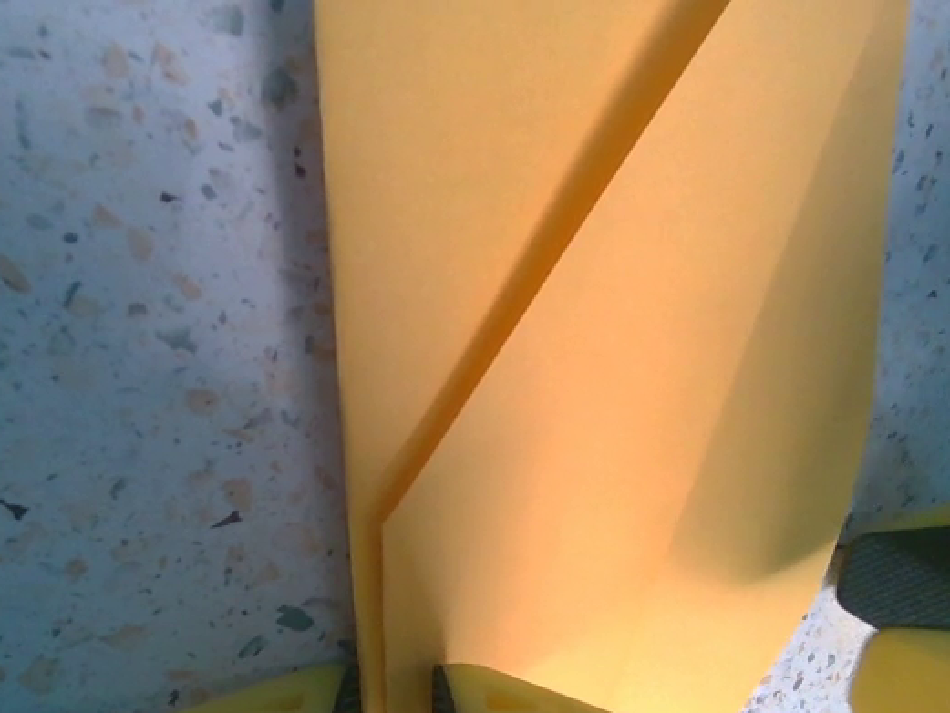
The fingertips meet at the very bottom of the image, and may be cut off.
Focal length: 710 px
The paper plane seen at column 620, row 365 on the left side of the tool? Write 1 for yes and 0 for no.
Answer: 0
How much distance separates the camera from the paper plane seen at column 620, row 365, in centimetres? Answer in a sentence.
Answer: The z-distance from the camera to the paper plane seen at column 620, row 365 is 9 cm.
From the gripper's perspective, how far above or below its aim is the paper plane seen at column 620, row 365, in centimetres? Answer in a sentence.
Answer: In the gripper's frame, the paper plane seen at column 620, row 365 sits relative to its pointing line, up or down, at 4 cm up.
